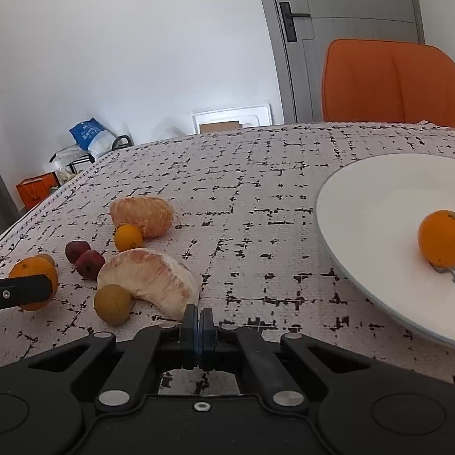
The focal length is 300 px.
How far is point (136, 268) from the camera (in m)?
0.205
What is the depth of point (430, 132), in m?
0.334
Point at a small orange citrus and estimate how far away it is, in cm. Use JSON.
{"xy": [128, 238], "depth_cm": 24.2}
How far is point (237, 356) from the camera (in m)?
0.092
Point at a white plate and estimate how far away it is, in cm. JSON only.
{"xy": [371, 210], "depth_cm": 19.7}
